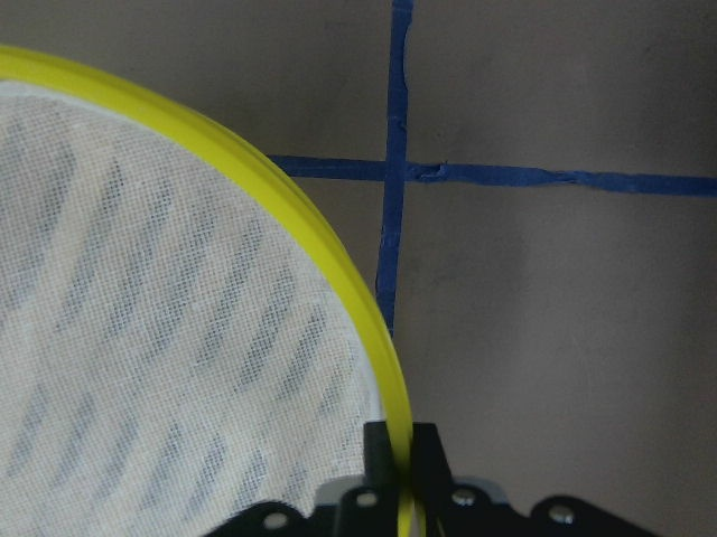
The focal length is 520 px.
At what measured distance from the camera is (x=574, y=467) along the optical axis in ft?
0.953

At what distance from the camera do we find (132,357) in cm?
17.2

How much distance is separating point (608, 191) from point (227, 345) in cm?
20.5

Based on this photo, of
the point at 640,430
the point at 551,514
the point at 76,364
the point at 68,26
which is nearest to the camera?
the point at 551,514

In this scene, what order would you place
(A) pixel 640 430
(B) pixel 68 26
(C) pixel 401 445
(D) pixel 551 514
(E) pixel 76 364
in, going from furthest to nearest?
(A) pixel 640 430, (B) pixel 68 26, (E) pixel 76 364, (C) pixel 401 445, (D) pixel 551 514

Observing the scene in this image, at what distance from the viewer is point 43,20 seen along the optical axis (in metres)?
0.244

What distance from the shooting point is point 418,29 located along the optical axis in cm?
24.9

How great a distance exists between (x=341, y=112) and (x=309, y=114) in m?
0.015

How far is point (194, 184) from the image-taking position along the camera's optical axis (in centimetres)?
15.4

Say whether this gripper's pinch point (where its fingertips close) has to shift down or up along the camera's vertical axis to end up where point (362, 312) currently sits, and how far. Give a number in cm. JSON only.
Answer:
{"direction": "up", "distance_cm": 4.7}

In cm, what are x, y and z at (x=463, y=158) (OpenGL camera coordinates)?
(5.1, 5.5, -26.0)

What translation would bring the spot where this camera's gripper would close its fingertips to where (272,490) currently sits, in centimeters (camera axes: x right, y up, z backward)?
(-4.1, -1.7, -1.4)

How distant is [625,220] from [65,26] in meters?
0.291

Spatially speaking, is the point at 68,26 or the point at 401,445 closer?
the point at 401,445

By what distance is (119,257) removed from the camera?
164 mm

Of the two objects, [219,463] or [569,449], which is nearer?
[219,463]

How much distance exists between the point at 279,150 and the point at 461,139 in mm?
90

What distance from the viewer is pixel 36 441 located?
0.176 m

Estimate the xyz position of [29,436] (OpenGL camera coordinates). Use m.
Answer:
(-0.112, -0.057, -0.175)

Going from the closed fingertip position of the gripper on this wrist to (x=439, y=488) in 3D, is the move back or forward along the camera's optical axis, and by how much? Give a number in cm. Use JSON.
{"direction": "back", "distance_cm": 4.1}

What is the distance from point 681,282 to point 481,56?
158 mm

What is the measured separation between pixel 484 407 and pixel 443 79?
0.565ft

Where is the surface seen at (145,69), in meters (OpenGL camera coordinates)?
(-0.103, 0.095, -0.249)

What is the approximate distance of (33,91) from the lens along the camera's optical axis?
0.447ft

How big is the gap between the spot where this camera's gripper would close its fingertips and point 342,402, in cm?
2.4

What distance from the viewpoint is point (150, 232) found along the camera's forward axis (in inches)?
6.36

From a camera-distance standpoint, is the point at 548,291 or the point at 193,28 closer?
the point at 193,28
